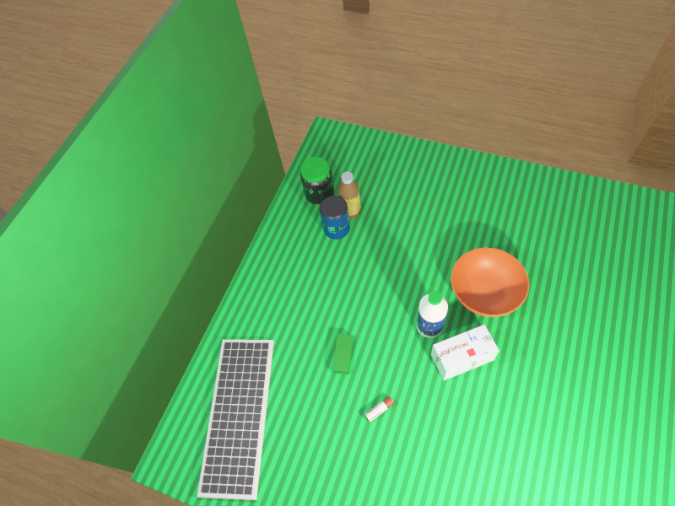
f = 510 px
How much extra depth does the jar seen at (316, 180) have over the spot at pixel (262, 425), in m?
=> 0.20
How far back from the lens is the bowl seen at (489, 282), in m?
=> 1.30
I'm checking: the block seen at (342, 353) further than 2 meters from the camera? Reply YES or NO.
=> NO
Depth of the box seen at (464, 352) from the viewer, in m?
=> 1.15
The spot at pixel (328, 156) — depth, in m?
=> 1.55
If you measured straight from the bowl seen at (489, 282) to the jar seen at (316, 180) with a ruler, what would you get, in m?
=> 0.52
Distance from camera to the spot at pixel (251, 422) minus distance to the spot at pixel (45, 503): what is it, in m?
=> -0.83
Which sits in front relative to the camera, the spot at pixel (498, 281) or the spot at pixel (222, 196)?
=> spot at pixel (498, 281)
